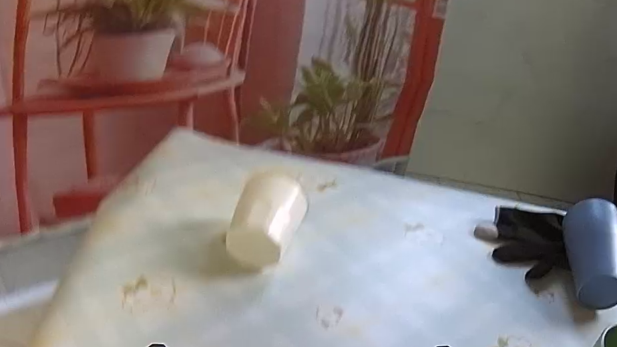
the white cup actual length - 3 inches.
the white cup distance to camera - 16 inches.
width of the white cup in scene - 2 inches.
